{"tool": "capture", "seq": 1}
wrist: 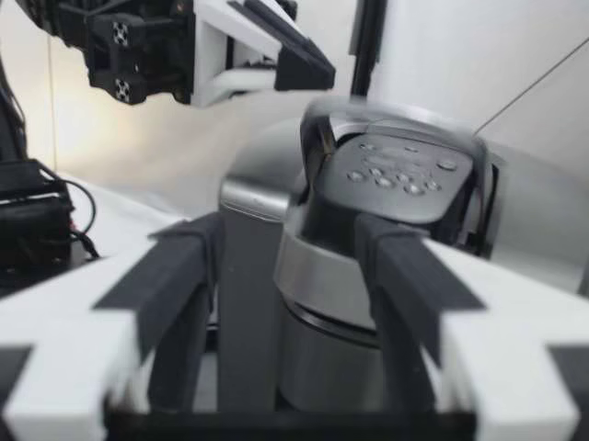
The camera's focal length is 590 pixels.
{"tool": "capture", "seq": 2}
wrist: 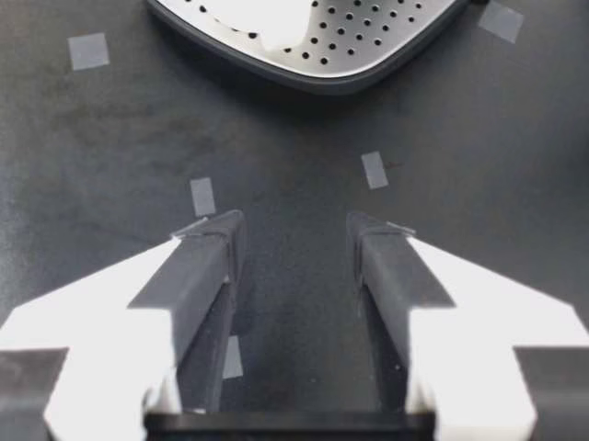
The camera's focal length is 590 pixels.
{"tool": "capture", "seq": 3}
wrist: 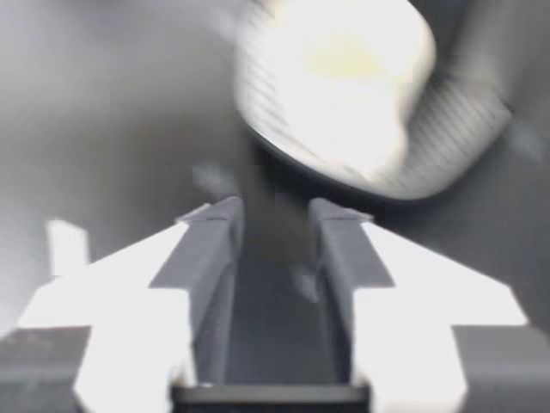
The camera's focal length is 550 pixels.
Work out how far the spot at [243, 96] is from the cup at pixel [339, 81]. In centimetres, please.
The spot at [243, 96] and the cup at pixel [339, 81] are 8.0 centimetres apart.

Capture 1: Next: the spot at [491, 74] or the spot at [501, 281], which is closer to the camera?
Comparing the spot at [491, 74] and the spot at [501, 281], the smaller distance from the camera belongs to the spot at [501, 281].

